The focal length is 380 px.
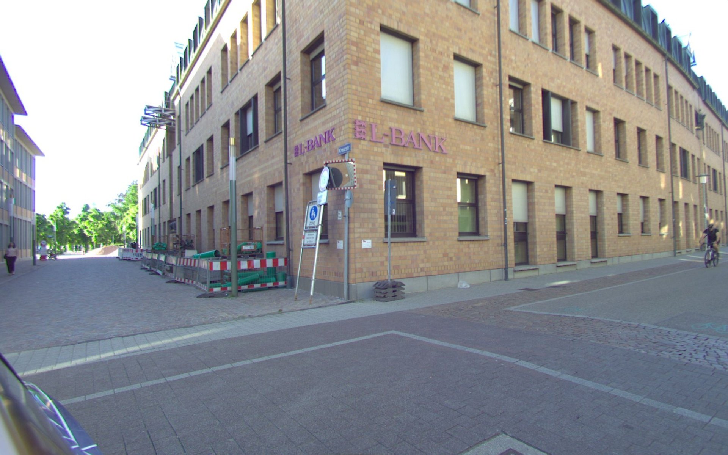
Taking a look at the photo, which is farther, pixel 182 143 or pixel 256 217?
pixel 182 143

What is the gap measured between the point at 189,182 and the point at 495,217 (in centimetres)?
2166

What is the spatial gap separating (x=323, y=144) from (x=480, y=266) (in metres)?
6.35

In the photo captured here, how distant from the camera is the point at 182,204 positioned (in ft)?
88.8

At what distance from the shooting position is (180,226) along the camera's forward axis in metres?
26.8

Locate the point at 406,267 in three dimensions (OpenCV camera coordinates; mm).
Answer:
(1328, 1103, 10504)

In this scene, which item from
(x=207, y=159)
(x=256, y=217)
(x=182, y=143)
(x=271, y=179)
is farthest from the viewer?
(x=182, y=143)

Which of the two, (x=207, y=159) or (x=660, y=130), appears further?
(x=660, y=130)

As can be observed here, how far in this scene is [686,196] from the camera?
2619cm

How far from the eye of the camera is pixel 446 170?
1163cm

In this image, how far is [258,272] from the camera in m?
12.2

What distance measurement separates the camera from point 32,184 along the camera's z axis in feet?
150

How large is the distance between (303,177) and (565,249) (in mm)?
12030

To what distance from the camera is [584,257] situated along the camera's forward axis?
54.4ft

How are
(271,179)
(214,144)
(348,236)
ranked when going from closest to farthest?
(348,236) → (271,179) → (214,144)

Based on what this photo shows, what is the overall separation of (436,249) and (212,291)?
662cm

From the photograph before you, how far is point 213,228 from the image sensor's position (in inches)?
846

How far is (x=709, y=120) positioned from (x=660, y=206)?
740 inches

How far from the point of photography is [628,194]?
19.8 m

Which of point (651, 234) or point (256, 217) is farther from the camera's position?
point (651, 234)

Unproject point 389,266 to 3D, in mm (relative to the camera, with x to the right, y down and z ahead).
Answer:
(828, 1050, 10170)

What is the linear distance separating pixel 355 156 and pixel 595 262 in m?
13.6

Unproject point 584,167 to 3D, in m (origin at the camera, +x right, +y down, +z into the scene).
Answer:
(10.13, -2.57, 16.95)
